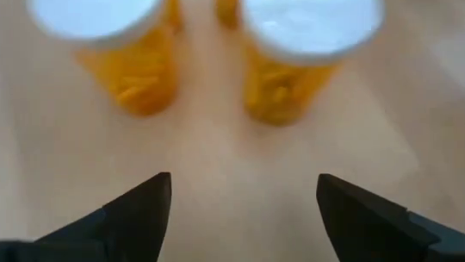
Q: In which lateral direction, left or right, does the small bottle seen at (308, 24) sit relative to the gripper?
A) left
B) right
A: B
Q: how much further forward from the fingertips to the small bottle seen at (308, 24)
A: 0.6 cm
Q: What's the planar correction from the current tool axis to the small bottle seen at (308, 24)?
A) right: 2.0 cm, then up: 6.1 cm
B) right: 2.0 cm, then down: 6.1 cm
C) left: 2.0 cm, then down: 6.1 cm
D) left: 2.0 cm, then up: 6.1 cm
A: A
